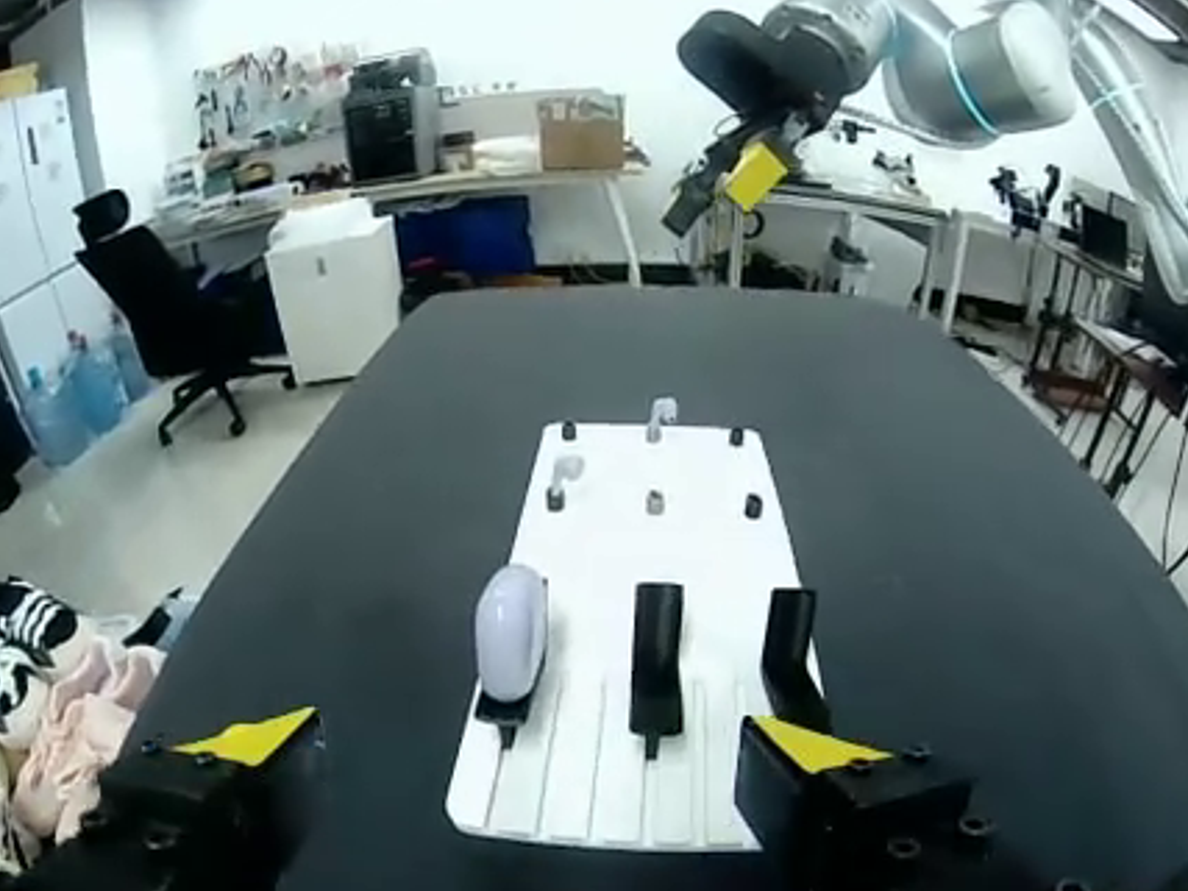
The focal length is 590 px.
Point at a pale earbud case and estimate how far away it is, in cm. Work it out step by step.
Position in the image: (513, 627)
Edge pixels: (510, 563), (510, 703)
Size in pixels = 703 − 563 = 140 px
Physical size ≈ 5.6 cm
Distance = focal length × physical size / size in pixels = 590 × 5.6 / 140 = 23.6 cm
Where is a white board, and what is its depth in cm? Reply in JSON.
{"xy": [582, 783], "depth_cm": 21.7}
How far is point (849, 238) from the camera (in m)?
2.603
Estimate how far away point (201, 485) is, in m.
1.843
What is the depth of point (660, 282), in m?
3.014
